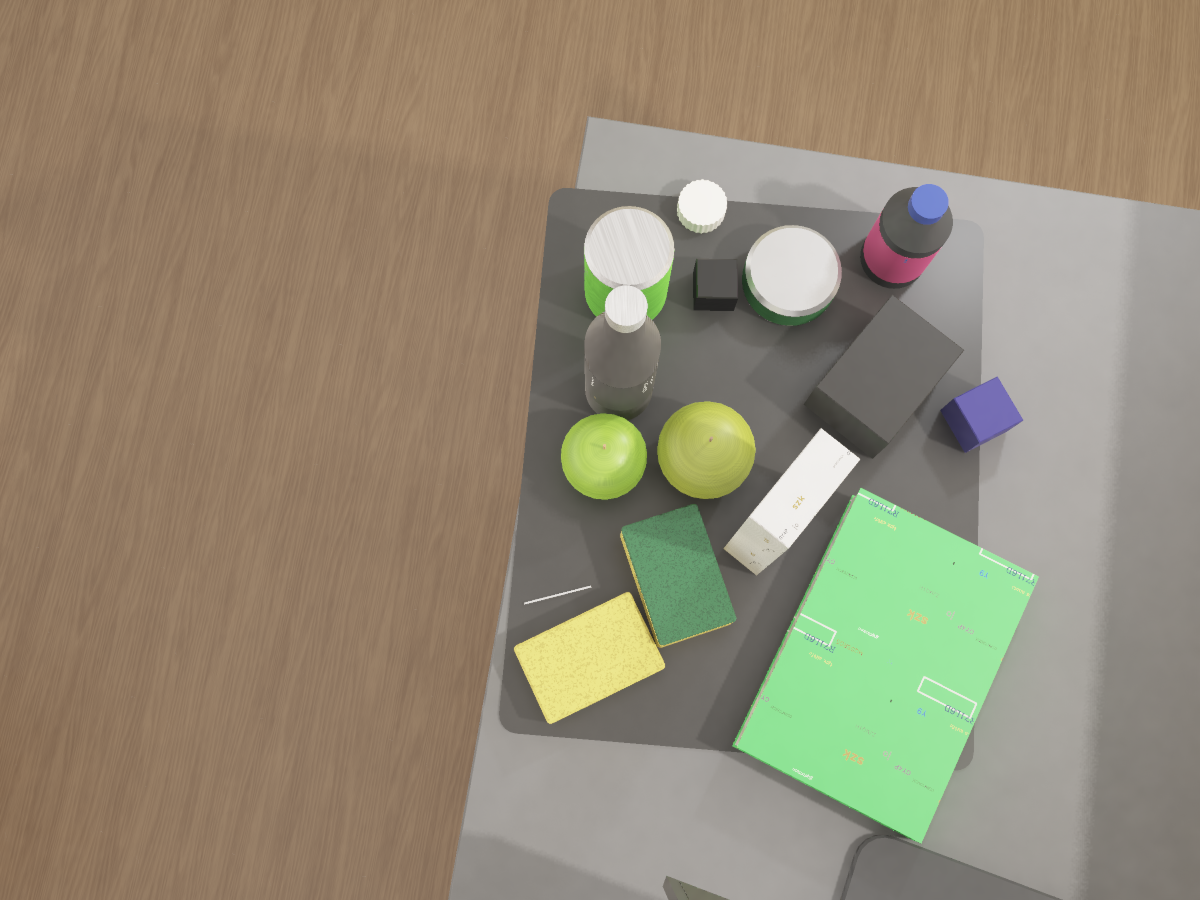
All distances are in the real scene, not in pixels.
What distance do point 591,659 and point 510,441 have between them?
989mm

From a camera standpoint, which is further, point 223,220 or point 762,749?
point 223,220

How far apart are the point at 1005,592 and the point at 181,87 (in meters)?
1.670

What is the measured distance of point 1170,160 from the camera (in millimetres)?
2110

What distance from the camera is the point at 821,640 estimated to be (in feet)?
3.401

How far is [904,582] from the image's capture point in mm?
1047

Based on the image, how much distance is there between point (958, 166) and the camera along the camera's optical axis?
210.4 cm

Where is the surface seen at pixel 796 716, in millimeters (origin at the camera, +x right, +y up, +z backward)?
(160, -217, -1024)

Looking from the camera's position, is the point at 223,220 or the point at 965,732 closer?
the point at 965,732

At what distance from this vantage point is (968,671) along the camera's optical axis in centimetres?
103.2

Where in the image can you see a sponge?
[589,657]

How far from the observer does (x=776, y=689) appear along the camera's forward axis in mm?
1028

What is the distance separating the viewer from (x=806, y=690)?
3.373ft

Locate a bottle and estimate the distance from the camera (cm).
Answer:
(907, 236), 104.1 cm

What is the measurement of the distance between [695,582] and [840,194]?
0.391 metres

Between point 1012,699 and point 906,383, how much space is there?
0.928 ft

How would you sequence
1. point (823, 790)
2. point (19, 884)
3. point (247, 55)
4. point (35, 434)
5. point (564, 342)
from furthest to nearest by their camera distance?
point (247, 55) > point (35, 434) > point (19, 884) > point (564, 342) > point (823, 790)

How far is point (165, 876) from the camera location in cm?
185.9

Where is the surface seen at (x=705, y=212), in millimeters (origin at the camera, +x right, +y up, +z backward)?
(95, 214, -1131)
